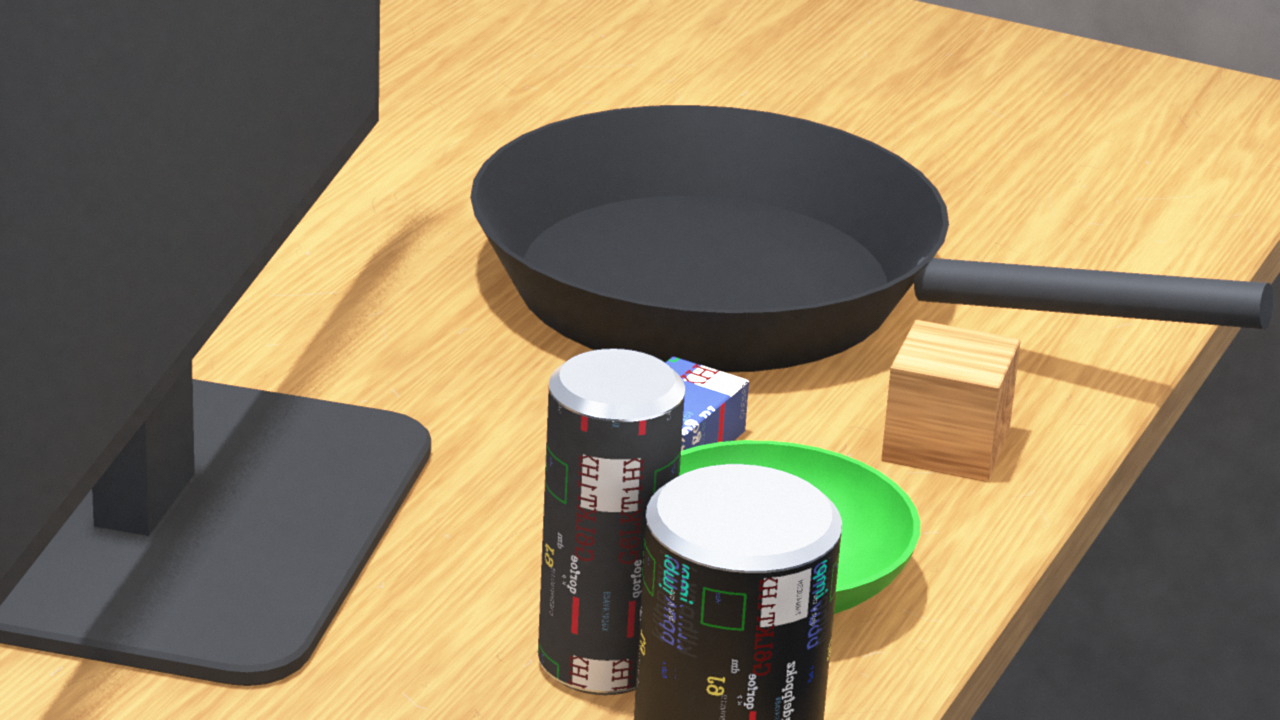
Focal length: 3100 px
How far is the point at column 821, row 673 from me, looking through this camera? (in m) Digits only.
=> 1.18
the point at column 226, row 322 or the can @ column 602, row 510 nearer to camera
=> can @ column 602, row 510
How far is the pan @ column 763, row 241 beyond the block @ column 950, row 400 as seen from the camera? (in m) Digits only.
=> 0.21
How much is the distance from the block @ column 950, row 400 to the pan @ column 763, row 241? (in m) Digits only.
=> 0.24
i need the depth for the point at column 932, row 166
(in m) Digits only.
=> 1.71
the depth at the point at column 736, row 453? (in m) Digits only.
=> 1.37
